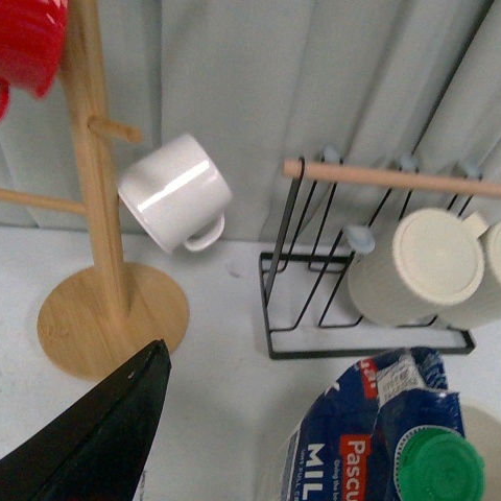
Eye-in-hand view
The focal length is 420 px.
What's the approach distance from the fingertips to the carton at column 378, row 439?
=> 4.4 cm
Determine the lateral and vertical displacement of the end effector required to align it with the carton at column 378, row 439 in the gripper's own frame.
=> right by 2.9 cm, down by 9.7 cm
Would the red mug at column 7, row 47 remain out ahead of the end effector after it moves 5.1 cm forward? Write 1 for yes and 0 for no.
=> 1
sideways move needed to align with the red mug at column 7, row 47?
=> left by 12.8 cm
